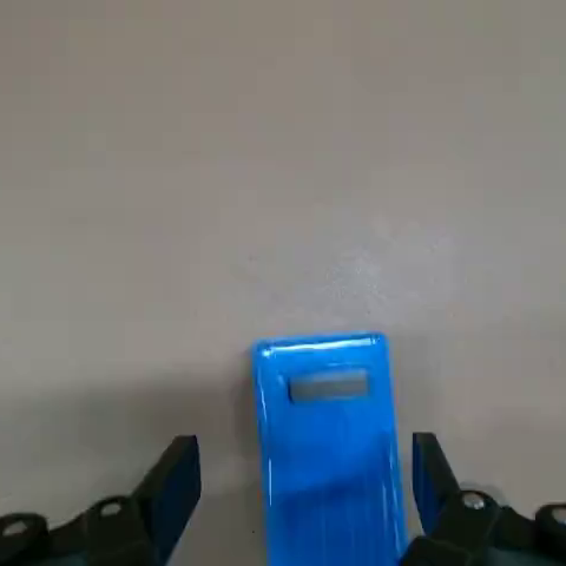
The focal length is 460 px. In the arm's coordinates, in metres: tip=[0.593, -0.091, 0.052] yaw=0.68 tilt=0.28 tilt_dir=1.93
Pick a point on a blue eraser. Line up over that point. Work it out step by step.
Blue eraser: pixel (330, 448)
Where the gripper would land: (308, 441)
Gap right in the picture ~ 0.007 m
Gap up in the picture ~ -0.002 m
Picture right, in the arm's axes = (cos(yaw), sin(yaw)) = (cos(0.68), sin(0.68)) = (0.778, 0.629)
Picture up, in the arm's axes = (-sin(yaw), cos(yaw)) = (-0.629, 0.778)
Move = gap right * picture right + gap up * picture up = 0.007 * (0.778, 0.629) + (-0.002) * (-0.629, 0.778) = (0.007, 0.003) m
New position = tip + move = (0.593, -0.091) + (0.007, 0.003) = (0.600, -0.088) m
Distance to move = sqrt(0.007**2 + 0.003**2) = 0.008 m
Lined up already (within 0.02 m)? 0.008 < 0.02, so yes
